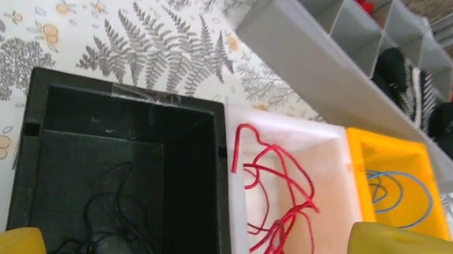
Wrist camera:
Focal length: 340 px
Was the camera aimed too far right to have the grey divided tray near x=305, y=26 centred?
no

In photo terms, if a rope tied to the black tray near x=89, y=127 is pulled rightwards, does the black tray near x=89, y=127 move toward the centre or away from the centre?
toward the centre

